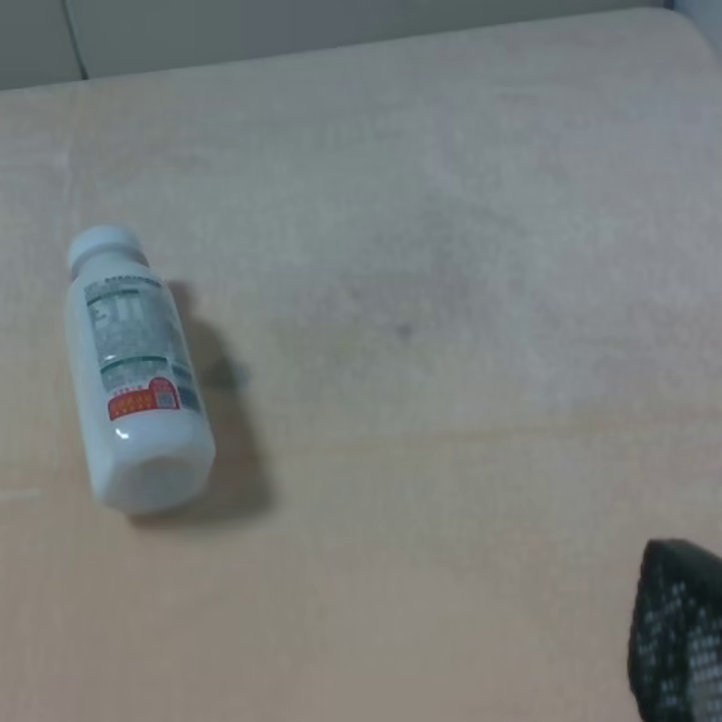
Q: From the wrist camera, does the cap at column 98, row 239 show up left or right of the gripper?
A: Left.
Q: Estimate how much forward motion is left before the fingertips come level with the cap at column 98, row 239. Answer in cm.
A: 38 cm.
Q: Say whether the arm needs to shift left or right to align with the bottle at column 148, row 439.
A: Left.
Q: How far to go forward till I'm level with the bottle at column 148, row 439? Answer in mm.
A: 239 mm.
